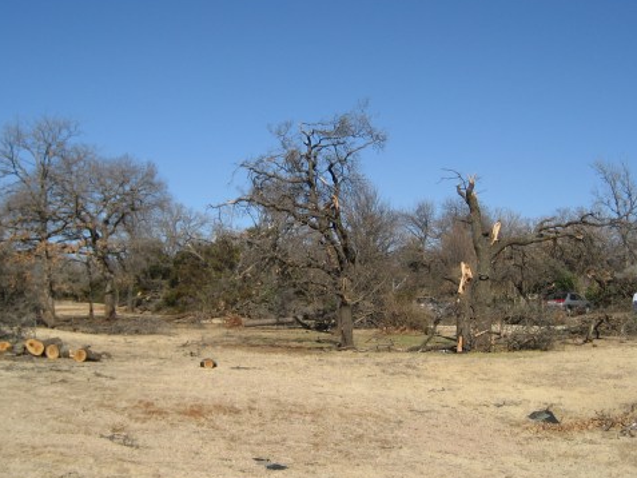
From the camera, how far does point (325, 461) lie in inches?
359

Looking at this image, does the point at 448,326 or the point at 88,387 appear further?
the point at 448,326

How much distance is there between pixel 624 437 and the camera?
1045cm

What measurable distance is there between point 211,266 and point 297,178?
650 inches

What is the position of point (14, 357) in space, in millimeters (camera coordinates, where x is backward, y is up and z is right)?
(-17107, -2816, -7243)

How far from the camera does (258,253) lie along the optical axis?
846 inches

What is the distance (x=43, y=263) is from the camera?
30.0m

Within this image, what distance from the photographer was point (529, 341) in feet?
70.1

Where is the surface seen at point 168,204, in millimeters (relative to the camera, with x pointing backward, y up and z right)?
(-36689, 1723, -7609)

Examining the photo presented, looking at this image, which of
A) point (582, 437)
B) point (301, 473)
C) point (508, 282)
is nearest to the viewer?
point (301, 473)

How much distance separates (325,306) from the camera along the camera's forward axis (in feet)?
100

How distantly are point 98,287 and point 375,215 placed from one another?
20804mm

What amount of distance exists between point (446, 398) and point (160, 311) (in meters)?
30.9

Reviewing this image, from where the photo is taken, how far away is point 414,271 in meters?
34.5

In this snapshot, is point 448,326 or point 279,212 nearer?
point 279,212

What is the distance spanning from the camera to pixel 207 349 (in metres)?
22.3

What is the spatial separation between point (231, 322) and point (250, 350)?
39.9ft

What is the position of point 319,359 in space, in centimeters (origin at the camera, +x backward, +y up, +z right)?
(-1967, -333, 4)

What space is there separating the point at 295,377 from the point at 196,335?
13.1m

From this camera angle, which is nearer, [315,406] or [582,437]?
[582,437]

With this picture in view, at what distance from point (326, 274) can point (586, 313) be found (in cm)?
1214

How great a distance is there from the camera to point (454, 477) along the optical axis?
27.8ft

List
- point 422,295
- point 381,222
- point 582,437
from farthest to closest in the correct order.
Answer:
1. point 381,222
2. point 422,295
3. point 582,437
